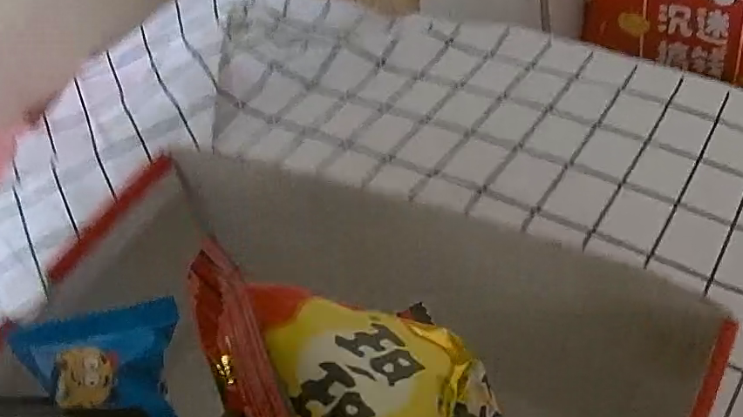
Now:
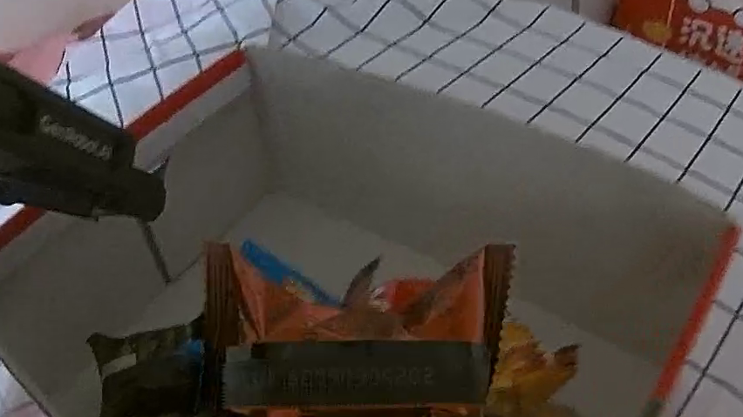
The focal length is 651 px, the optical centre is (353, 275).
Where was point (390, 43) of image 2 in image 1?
[343, 95]
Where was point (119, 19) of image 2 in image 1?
[62, 105]
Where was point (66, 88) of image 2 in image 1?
[16, 194]
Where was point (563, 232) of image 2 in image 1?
[536, 327]
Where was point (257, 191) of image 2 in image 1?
hidden
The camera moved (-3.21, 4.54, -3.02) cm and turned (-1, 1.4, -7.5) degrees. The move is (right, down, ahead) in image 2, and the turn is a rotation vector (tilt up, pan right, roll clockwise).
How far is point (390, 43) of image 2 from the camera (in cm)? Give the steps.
Same point in image 1: (343, 95)
Lens distortion: too large to triangulate
Depth ≈ 52.4 cm
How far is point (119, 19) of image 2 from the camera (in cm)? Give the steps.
Same point in image 1: (62, 105)
Lens distortion: too large to triangulate
Depth ≈ 55.6 cm
